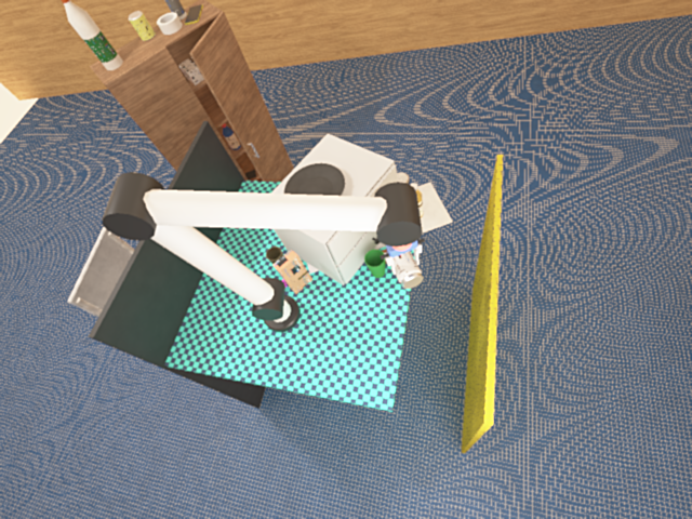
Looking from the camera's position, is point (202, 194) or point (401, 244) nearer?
point (202, 194)

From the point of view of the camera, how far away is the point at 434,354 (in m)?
2.198

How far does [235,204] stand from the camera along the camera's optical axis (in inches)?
34.09

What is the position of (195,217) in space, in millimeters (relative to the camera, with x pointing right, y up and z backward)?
(-337, 93, -866)

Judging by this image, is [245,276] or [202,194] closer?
[202,194]

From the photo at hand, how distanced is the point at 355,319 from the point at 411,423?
96.9 cm

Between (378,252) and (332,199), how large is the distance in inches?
21.62

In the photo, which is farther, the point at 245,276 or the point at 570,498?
the point at 570,498

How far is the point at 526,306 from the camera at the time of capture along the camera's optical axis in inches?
87.70

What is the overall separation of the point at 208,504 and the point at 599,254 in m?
2.601

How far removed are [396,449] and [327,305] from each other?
1033mm

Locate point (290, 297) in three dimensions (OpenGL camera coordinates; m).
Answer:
(-0.208, -0.144, -1.451)

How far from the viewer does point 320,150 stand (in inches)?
56.29

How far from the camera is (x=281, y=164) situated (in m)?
2.760

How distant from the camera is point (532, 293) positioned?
88.87 inches

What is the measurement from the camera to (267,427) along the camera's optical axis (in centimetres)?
218.0

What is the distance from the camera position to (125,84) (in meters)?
1.892
